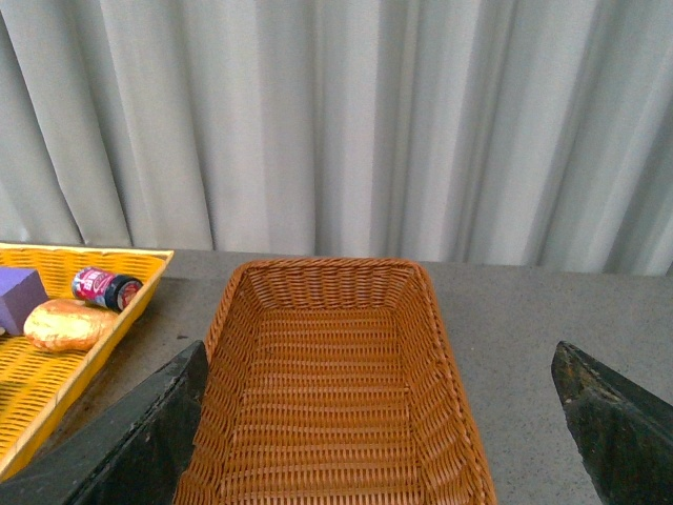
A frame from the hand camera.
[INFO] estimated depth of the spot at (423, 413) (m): 0.40
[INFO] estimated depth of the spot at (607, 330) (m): 0.55
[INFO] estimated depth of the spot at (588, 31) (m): 0.51
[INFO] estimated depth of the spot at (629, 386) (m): 0.08
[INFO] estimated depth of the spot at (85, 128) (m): 0.61
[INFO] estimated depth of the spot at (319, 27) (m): 0.56
